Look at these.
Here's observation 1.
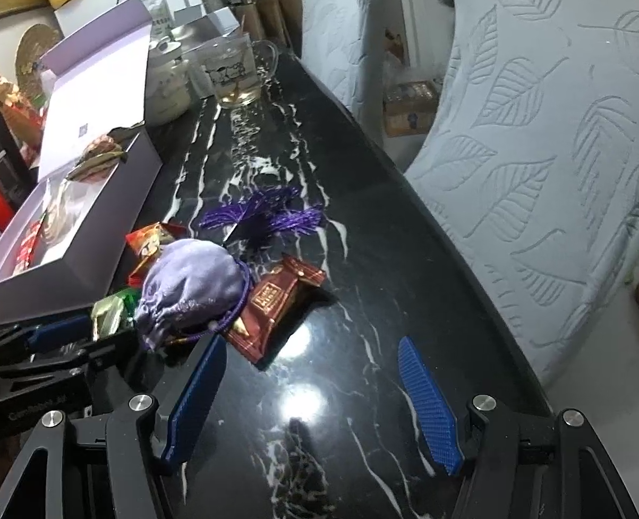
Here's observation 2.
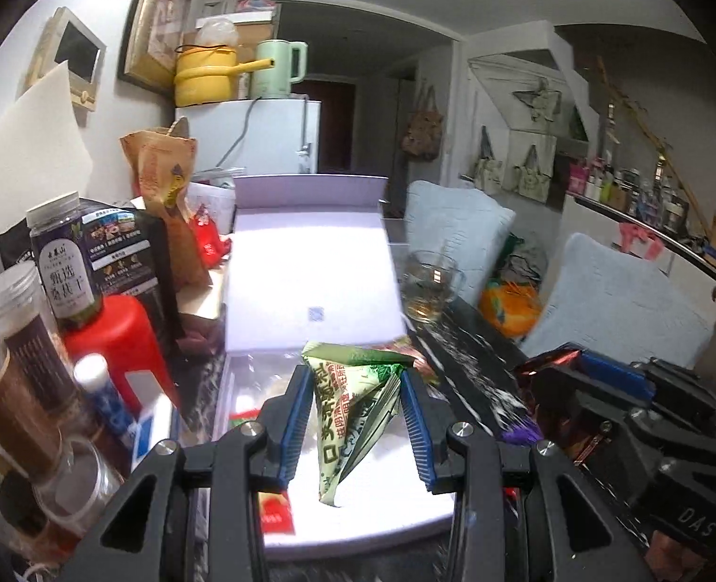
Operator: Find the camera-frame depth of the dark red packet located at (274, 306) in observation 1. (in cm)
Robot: It's 18.4 cm away.
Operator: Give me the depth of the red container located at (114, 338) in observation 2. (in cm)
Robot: The red container located at (114, 338) in observation 2 sits about 17.9 cm away.
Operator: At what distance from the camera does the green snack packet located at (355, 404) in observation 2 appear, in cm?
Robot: Close to 10.0 cm.
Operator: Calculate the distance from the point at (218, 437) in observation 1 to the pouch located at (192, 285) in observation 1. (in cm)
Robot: 8.8 cm or so.
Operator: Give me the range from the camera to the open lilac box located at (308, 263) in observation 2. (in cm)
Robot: The camera is 38.1 cm from the open lilac box located at (308, 263) in observation 2.
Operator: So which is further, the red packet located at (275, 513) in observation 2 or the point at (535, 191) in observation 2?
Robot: The more distant is the point at (535, 191) in observation 2.
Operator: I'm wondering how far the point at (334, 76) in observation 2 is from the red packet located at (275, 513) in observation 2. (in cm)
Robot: Looks like 414.1 cm.
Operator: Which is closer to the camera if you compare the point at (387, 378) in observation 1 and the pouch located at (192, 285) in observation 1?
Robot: Should be the point at (387, 378) in observation 1.
